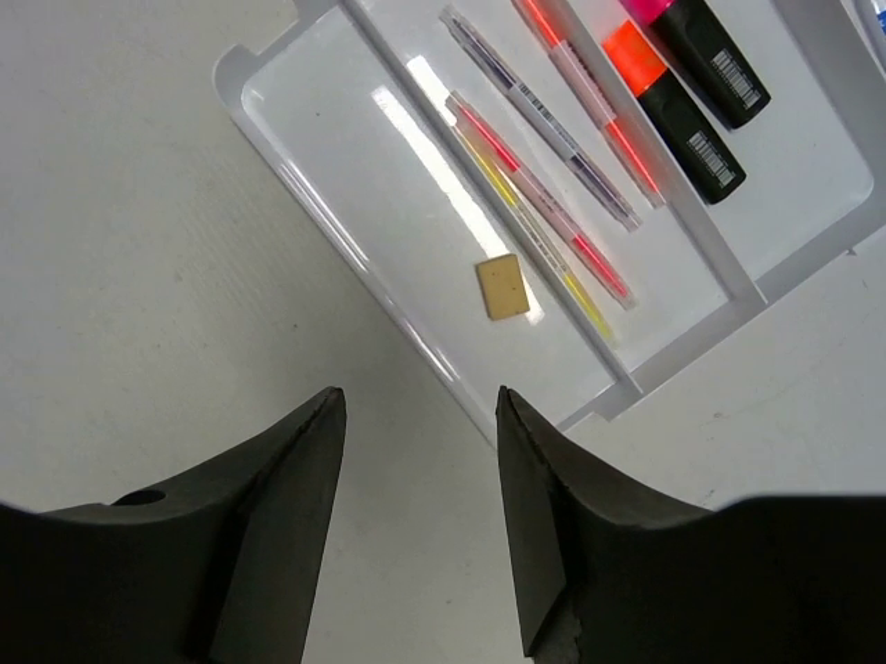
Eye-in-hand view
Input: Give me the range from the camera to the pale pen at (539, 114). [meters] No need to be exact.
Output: 0.29
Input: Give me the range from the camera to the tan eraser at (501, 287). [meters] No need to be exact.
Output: 0.30
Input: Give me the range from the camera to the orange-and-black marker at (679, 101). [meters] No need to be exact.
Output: 0.28
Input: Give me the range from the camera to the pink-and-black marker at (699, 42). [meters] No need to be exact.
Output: 0.27
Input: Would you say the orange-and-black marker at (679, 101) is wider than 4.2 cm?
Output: no
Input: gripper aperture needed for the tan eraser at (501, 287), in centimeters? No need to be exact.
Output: 2
